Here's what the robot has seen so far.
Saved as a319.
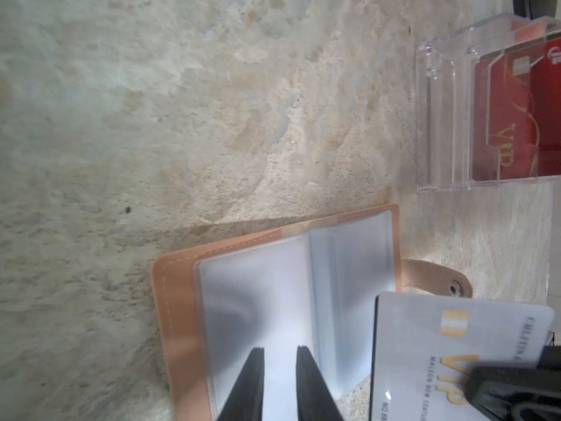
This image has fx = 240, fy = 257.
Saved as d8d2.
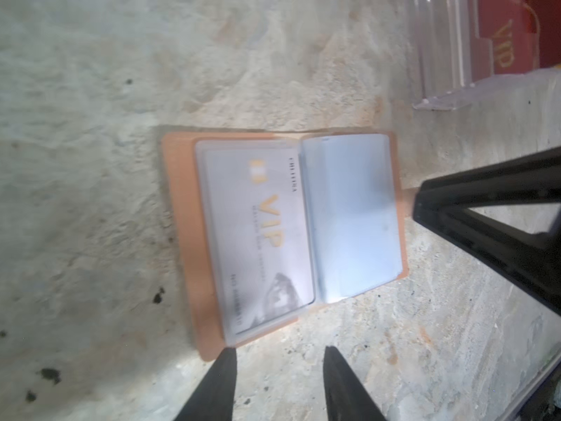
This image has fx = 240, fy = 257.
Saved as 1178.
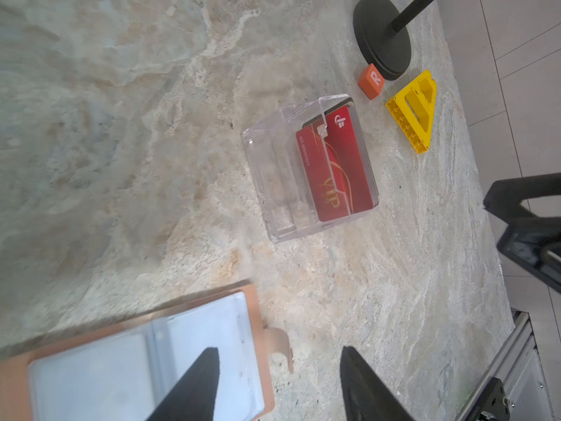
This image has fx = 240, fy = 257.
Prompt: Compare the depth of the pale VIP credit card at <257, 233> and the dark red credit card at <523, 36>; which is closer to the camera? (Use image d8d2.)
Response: pale VIP credit card

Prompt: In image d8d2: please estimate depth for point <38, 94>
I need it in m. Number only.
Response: 0.093

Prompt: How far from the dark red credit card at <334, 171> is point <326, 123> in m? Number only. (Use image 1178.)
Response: 0.040

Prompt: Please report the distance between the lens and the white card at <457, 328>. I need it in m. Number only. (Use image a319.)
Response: 0.105

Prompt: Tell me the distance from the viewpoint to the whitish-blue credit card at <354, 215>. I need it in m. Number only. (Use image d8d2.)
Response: 0.151

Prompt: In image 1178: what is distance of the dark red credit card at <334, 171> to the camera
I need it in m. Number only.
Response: 0.219

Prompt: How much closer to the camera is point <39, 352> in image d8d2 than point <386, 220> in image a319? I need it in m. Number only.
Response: 0.079

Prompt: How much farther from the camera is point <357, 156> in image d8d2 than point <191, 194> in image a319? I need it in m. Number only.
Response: 0.056

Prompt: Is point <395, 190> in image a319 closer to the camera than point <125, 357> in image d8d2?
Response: No

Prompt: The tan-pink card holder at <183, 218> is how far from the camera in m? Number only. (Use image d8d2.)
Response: 0.112

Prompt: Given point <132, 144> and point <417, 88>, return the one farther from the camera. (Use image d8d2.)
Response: point <417, 88>

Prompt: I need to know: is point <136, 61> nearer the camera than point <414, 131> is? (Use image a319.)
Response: Yes

